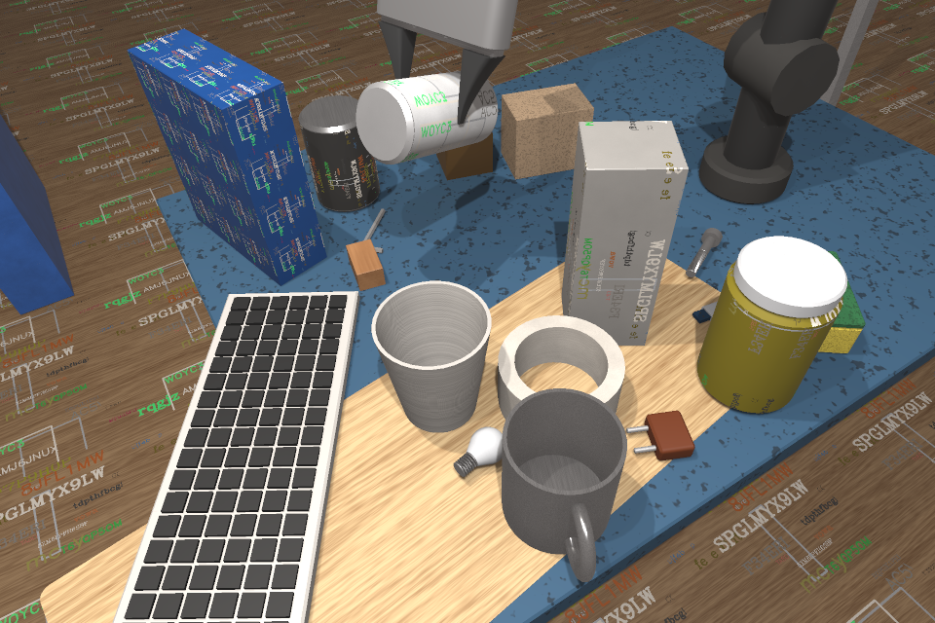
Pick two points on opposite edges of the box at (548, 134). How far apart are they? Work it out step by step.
Actual span ≈ 9.8 cm
Opposite edges: (541, 88), (554, 172)
Span in the image = √((554 - 541)² + (172 - 88)²) = 85 px
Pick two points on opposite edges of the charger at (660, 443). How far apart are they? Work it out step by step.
Actual span ≈ 3.9 cm
Opposite edges: (657, 413), (663, 460)
Span in the image = √((663 - 657)² + (460 - 413)²) = 47 px
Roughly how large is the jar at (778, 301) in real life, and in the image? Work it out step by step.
Actual span ≈ 14.4 cm
Opposite edges: (727, 404), (808, 242)
Span in the image = √((808 - 727)² + (404 - 242)²) = 181 px
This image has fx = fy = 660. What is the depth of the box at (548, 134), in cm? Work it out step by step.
Depth = focal length · actual span / span in the image = 660 · 9.8 / 85 = 76.1 cm
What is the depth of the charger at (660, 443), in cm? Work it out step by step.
Depth = focal length · actual span / span in the image = 660 · 3.9 / 47 = 54.8 cm
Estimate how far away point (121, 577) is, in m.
0.48
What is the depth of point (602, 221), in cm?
50.4
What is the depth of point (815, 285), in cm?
47.1
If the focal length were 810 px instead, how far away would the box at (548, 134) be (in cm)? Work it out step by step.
Depth = focal length · actual span / span in the image = 810 · 9.8 / 85 = 93.4 cm
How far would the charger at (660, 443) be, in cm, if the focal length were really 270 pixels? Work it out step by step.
Depth = focal length · actual span / span in the image = 270 · 3.9 / 47 = 22.4 cm
